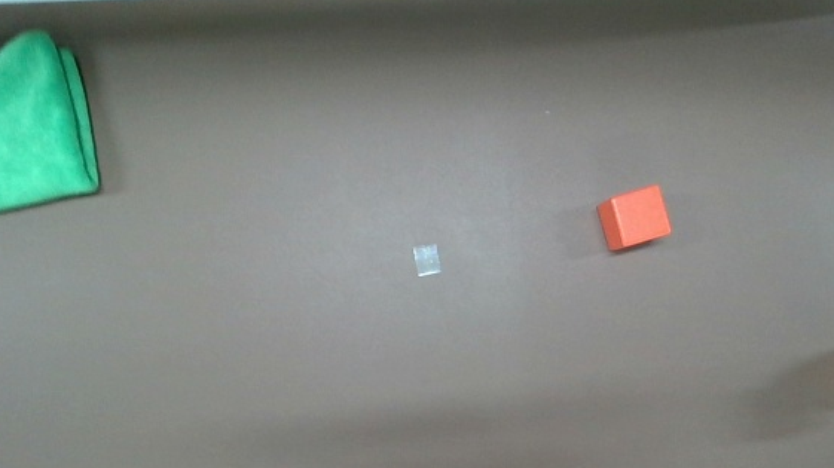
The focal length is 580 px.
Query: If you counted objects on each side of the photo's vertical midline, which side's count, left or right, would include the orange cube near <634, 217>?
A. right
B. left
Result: A
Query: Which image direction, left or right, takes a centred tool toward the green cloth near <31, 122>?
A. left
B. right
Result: A
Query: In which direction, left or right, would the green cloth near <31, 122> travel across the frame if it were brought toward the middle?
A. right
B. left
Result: A
